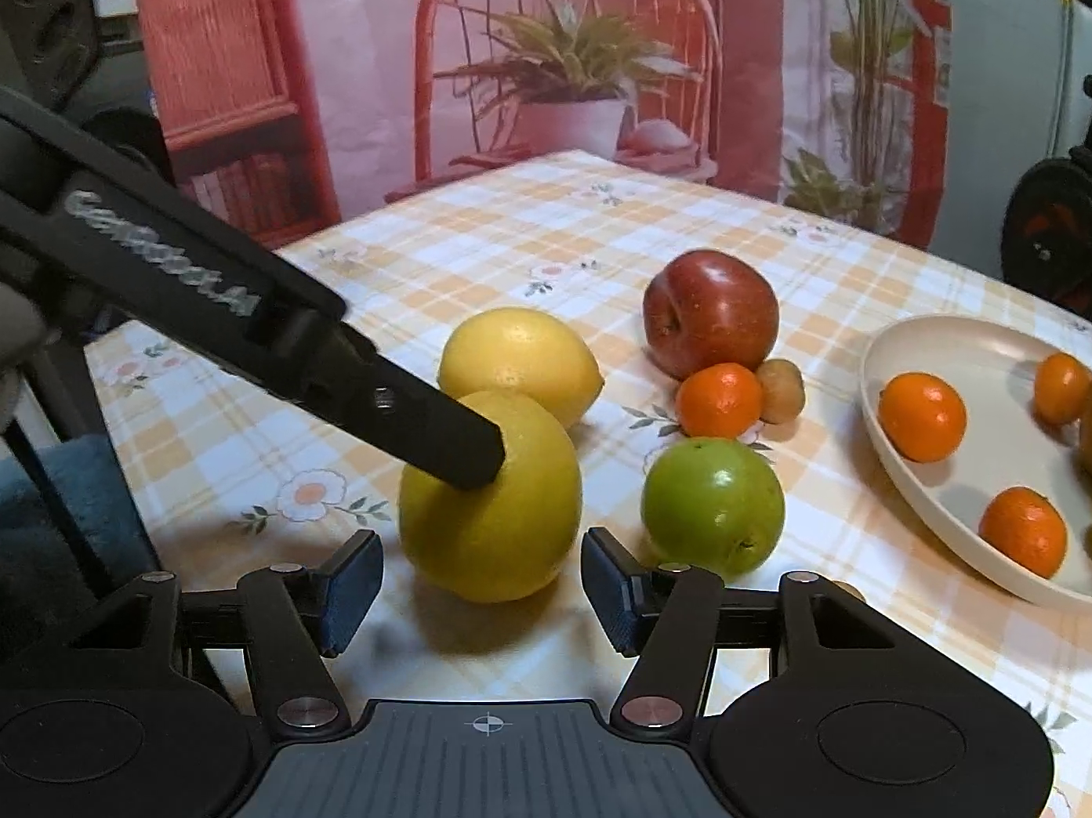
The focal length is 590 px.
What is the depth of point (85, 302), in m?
0.107
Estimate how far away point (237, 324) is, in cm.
8.2
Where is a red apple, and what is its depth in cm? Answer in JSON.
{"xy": [710, 310], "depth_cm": 22.4}
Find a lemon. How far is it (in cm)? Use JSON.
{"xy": [497, 543], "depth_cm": 14.6}
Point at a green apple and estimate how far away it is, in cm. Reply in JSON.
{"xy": [714, 504], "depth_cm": 15.3}
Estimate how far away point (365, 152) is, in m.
0.677
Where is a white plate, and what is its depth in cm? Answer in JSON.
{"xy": [963, 360], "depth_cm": 23.1}
